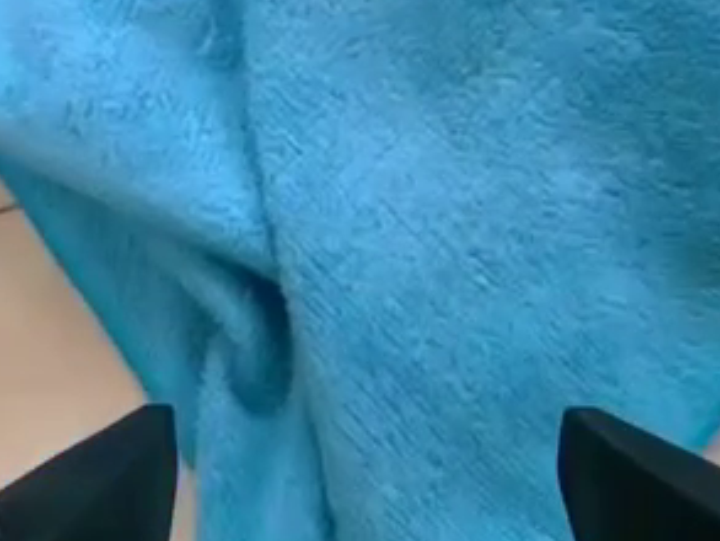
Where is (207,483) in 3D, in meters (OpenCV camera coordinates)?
(-0.031, 0.043, 0.157)

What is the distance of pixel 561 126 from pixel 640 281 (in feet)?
0.11

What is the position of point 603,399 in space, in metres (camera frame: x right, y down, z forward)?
(0.046, 0.025, 0.155)

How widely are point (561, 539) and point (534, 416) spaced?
0.02 metres

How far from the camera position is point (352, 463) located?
0.494 feet

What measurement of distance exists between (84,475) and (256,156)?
3.43 inches

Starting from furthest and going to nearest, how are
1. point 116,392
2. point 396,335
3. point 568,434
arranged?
point 116,392 → point 396,335 → point 568,434

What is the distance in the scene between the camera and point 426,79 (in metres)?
0.16

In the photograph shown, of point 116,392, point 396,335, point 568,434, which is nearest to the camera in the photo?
point 568,434

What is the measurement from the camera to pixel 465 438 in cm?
14.9

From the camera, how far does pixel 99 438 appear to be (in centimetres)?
8.9

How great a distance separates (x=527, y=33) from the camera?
0.16 metres

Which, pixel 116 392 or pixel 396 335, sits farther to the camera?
pixel 116 392

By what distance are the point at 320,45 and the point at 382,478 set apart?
8.4 cm

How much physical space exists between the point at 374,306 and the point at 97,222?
6.3cm

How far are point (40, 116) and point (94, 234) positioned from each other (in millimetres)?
27

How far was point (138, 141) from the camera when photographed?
0.15 meters

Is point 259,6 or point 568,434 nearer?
point 568,434

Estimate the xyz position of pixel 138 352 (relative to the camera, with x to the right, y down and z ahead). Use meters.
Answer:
(-0.049, 0.018, 0.171)

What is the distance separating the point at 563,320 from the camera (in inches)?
6.09

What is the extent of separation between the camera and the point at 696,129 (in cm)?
15.5

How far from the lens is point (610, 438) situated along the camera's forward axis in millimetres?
95
